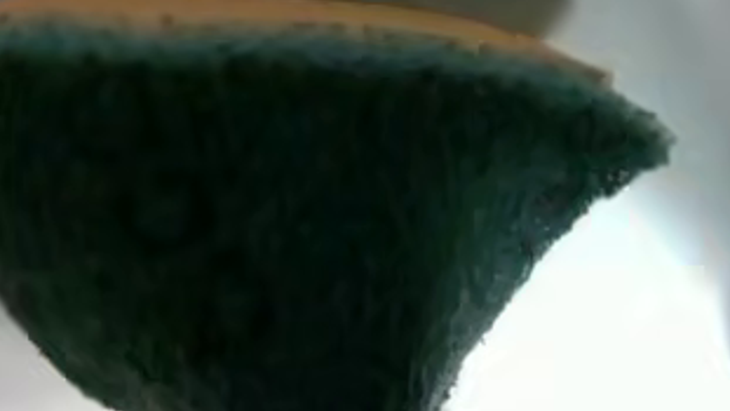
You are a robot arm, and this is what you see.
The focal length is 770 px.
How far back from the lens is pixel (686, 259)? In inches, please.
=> That's 4.6 inches.
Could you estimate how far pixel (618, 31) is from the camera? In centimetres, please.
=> I'd say 9.9 centimetres.
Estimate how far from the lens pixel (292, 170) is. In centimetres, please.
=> 7.2 centimetres or so.
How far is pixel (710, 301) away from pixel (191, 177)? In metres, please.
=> My estimate is 0.086 metres.
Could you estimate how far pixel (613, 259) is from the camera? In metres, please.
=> 0.113 metres, roughly.
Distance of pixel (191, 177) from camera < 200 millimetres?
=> yes
